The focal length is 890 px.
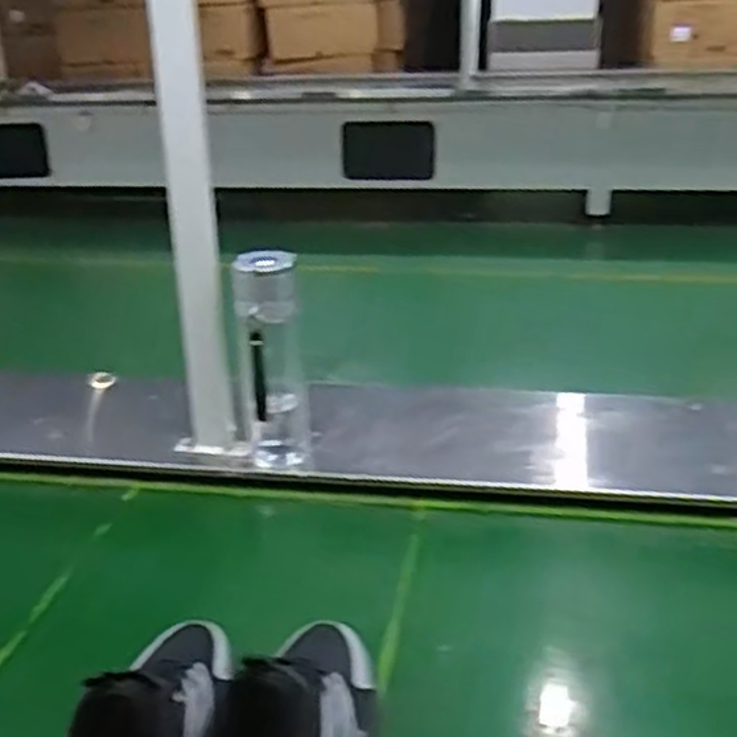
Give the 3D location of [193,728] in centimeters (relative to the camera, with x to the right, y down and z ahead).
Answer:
(-12.2, 25.1, 62.0)

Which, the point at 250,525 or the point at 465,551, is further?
the point at 250,525

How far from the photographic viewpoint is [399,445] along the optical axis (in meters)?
1.103

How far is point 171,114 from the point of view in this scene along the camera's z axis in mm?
924

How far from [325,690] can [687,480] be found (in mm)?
556

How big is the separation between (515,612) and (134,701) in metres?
0.391

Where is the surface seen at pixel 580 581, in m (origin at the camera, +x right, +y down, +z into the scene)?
(0.211, 0.213, 0.891)

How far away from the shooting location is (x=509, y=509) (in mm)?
1007

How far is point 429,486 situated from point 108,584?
0.380m

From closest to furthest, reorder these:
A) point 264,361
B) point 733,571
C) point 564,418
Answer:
point 733,571 < point 264,361 < point 564,418

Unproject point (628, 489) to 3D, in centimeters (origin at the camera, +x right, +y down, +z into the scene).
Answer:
(29.9, 13.9, 102.9)

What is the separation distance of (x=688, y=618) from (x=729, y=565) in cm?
8.9

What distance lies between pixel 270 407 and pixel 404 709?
40.6 centimetres

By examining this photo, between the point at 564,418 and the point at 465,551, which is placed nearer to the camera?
the point at 465,551

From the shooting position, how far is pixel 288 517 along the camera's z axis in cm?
102.8

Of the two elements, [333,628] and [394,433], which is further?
[394,433]

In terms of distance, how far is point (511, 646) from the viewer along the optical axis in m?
0.798

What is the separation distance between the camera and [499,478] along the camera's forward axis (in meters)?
1.066

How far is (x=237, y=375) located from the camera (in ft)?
3.447

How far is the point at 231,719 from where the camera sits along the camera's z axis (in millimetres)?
570

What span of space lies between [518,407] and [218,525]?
401mm

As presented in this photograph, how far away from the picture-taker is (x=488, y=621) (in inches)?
32.45

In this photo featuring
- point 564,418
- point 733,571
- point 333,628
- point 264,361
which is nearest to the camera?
point 333,628
